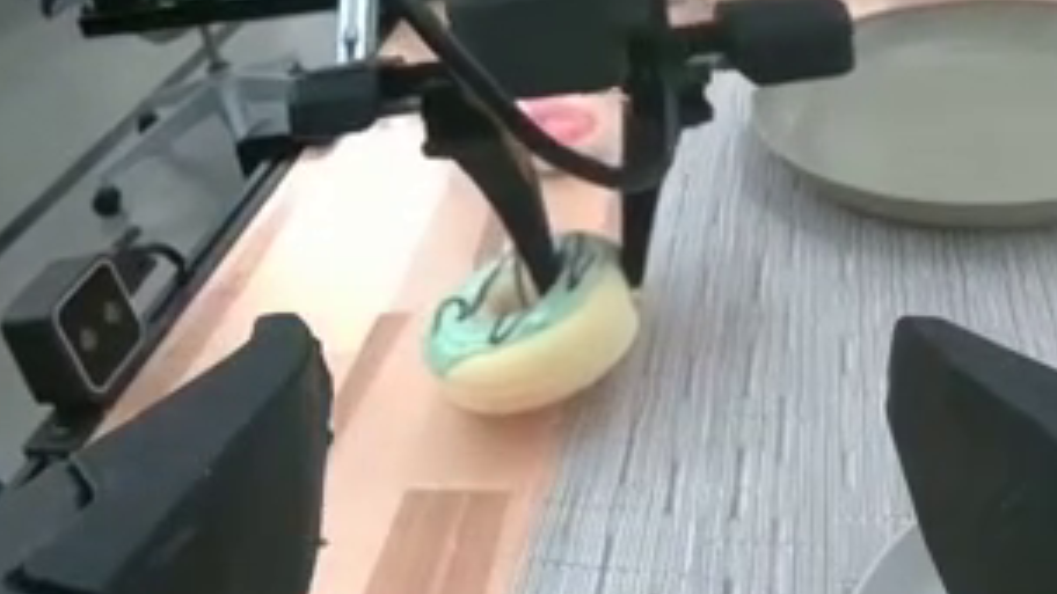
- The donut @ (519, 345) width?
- Roughly 7.6 centimetres.
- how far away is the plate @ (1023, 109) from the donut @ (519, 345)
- Roughly 27.3 centimetres.
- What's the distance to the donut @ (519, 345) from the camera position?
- Roughly 39.1 centimetres.
